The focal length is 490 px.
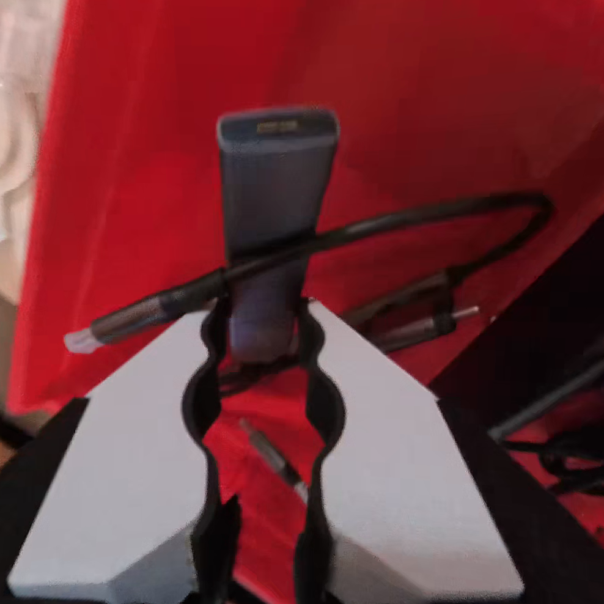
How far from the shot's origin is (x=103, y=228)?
172mm

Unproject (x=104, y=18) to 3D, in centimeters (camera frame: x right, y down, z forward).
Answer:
(-4.8, -6.6, 12.1)

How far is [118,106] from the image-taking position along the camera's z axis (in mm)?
143

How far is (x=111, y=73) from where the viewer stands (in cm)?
13.3

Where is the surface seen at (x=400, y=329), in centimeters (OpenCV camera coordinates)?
(3.1, 1.0, 16.4)

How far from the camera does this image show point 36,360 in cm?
18.4

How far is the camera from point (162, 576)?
0.206 ft

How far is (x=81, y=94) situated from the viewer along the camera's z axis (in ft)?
0.424

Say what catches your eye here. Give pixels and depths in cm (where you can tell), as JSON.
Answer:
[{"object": "grey hub", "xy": [270, 235], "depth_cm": 12.0}, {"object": "black cable", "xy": [374, 225]}, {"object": "red bin", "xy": [406, 19], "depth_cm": 18.4}]

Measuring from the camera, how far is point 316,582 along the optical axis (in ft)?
0.507

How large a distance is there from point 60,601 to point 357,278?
7.32 inches

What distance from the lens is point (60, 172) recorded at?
0.140 m
